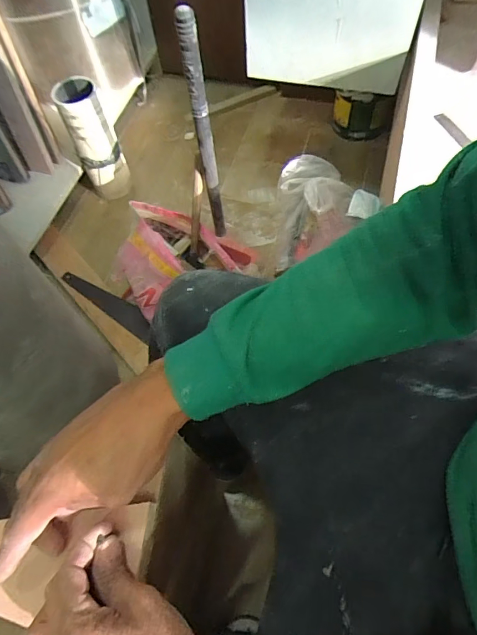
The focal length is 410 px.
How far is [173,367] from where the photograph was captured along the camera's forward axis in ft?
1.003

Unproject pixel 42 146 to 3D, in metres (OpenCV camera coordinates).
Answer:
(-0.541, -0.473, 1.127)

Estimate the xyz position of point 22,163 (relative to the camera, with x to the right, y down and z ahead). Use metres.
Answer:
(-0.601, -0.430, 1.135)

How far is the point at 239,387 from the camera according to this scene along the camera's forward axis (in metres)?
0.303

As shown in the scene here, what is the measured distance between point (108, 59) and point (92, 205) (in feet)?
1.547

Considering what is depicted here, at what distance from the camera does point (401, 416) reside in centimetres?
36.8

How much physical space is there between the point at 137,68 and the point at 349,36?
30.42 inches

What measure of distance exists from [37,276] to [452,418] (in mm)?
611

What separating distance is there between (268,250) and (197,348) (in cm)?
85.3

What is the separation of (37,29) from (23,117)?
309 mm

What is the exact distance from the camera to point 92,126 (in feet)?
3.422

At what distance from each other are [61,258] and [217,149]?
589mm

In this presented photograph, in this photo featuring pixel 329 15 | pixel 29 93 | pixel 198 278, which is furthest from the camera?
pixel 29 93

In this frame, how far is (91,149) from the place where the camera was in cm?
109.0

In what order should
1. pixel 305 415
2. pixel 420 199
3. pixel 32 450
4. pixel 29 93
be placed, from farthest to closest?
pixel 29 93 > pixel 32 450 > pixel 305 415 > pixel 420 199

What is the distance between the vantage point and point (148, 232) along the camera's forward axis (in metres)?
0.904

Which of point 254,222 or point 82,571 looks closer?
point 82,571

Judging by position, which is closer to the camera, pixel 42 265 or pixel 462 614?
pixel 462 614

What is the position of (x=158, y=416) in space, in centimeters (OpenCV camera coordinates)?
(-5.9, 7.3, 30.0)

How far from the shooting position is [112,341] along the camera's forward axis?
1.017 metres

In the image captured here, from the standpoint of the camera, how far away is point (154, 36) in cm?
137.0

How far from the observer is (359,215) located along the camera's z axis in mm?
777

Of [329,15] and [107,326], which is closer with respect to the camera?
[329,15]
